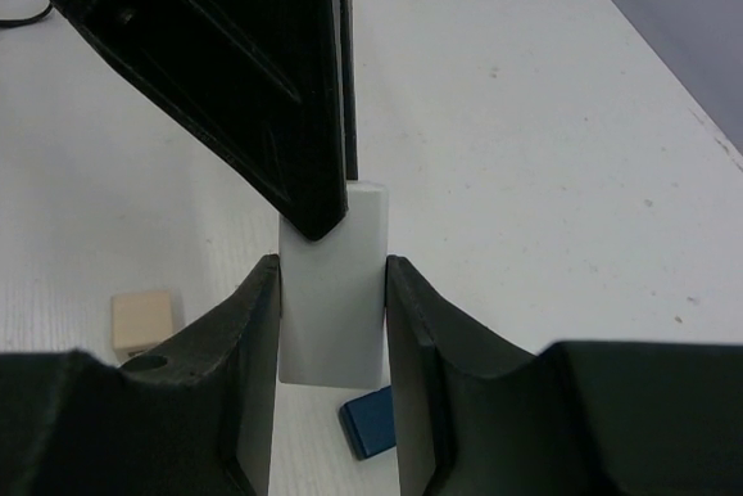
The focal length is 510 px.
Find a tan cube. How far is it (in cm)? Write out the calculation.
Pixel: (143, 315)
Edge pixels: (112, 329), (172, 322)
Size in pixels = √((172 − 112)² + (329 − 322)²) = 60 px
Actual size ≈ 2.9 cm
Distance from the camera = focal length × actual size / size in pixels = 510 × 2.9 / 60 = 24.6 cm
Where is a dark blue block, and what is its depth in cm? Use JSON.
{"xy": [367, 419], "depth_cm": 27.1}
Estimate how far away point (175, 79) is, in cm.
11.0
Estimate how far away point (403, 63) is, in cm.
45.8
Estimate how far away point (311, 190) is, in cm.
12.5
